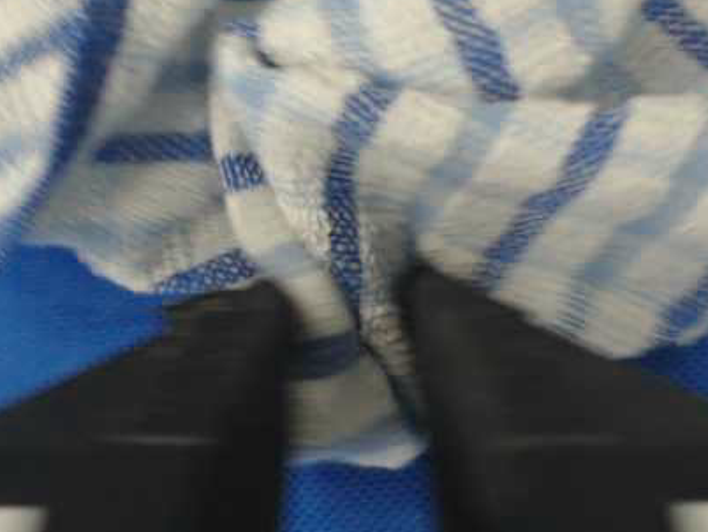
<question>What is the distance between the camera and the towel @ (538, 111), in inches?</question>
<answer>4.8 in from the camera.</answer>
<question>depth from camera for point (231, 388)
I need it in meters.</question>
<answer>Roughly 0.106 m.</answer>
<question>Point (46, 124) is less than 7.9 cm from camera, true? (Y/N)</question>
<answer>N</answer>
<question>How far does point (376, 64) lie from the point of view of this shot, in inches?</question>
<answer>Looks like 4.8 in.</answer>
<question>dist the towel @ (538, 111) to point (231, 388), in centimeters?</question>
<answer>Just about 4.5 cm.</answer>
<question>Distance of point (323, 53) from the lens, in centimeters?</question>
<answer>It's about 12.2 cm away.</answer>
